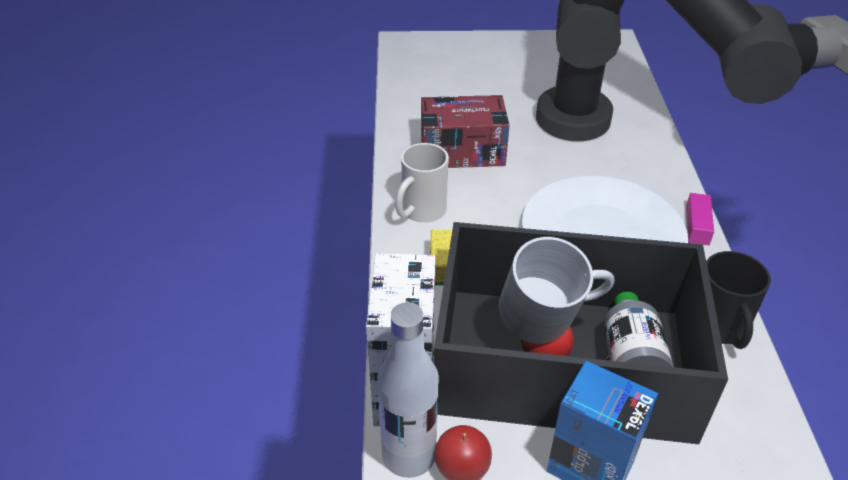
How far does the camera sit from pixel (441,329)?

roughly 84 centimeters

Verify: the box located at (599,426) has smaller depth from the camera than the mug located at (549,283).

yes

Let me know the depth of the bottle located at (408,396).

roughly 74 centimeters

For this image, is the camera closer to pixel (716,249) or not, when compared with pixel (350,198)?

yes

Which is further off, pixel (110,297) or pixel (688,207)?

pixel (110,297)

What's the range from the camera to pixel (684,3)?

roughly 107 centimeters

